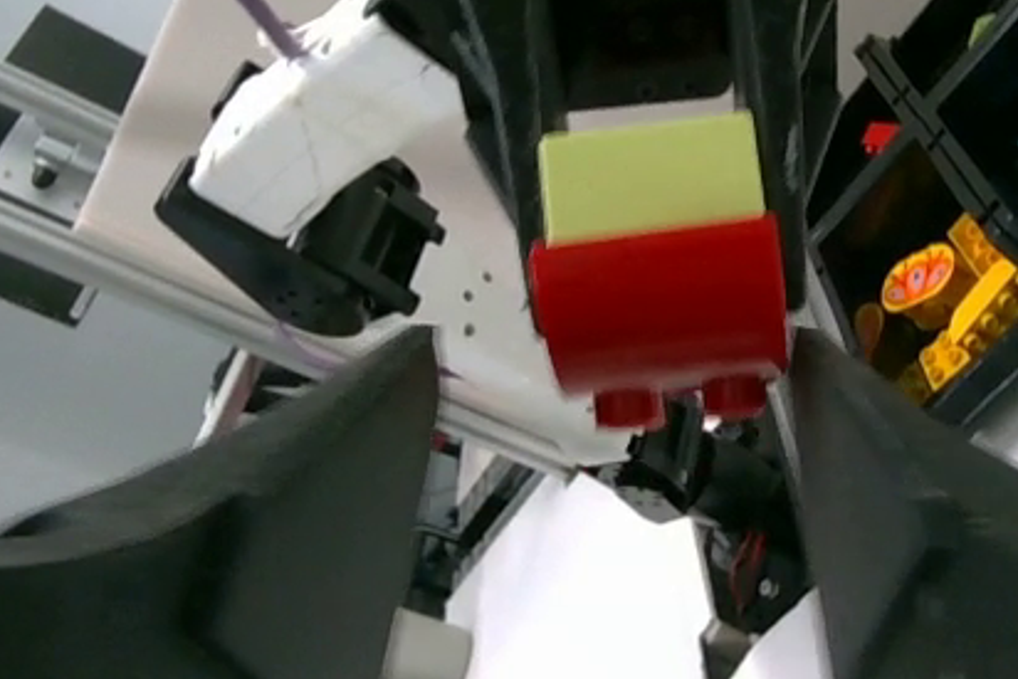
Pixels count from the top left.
Operator: How wide should I open the fingers to get around the red lego at (646,317)?
Robot: 1.2 inches.
Operator: From this vantage point, how far off is the lime green brick?
Robot: 5.6 inches.
Operator: Camera-to-red lego at (646,317) range?
Robot: 5.0 inches.
Operator: In the actual world, the lime green brick at (646,179) is how far from the red lego at (646,317)?
Robot: 1.0 inches.
